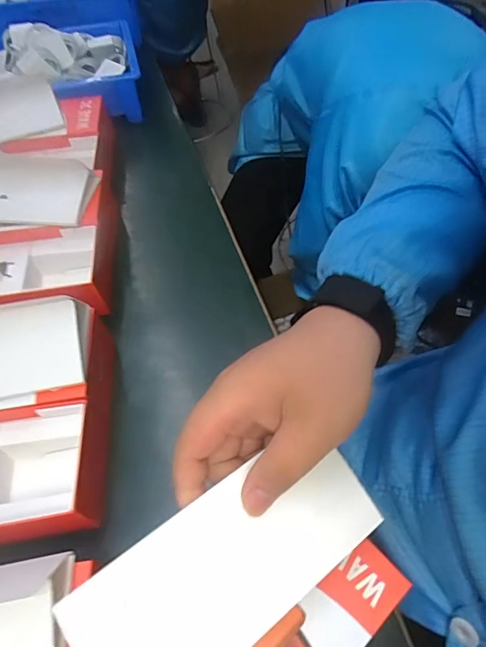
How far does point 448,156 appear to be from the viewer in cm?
30.2

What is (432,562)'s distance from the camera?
0.314m

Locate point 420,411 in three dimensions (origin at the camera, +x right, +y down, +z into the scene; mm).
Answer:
(157, 77, 365)

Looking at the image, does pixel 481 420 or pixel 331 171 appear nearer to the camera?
pixel 481 420

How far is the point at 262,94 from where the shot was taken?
96.4cm

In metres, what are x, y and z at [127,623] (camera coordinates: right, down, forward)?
(-0.056, 0.148, 0.219)

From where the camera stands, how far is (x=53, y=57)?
0.664 metres

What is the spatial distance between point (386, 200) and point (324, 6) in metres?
1.327

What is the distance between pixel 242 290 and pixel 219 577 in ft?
1.022

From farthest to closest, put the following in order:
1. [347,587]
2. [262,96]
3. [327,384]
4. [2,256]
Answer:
[262,96]
[2,256]
[347,587]
[327,384]

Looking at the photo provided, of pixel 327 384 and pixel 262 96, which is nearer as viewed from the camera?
pixel 327 384

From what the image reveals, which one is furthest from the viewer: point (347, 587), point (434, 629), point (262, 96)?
point (262, 96)

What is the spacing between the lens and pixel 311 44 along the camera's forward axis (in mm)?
716

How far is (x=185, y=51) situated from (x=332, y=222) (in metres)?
1.510

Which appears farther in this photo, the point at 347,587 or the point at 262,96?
the point at 262,96

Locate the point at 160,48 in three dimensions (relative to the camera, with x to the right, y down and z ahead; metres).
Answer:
(-0.308, -1.062, 1.694)

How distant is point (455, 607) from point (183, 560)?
8.02 inches

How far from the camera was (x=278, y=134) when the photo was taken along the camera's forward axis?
0.906m

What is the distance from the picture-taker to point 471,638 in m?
0.281

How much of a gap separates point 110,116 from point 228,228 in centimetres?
30.3

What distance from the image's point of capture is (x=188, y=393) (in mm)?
418

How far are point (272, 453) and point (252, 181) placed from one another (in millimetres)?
836

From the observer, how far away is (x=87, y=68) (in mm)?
679
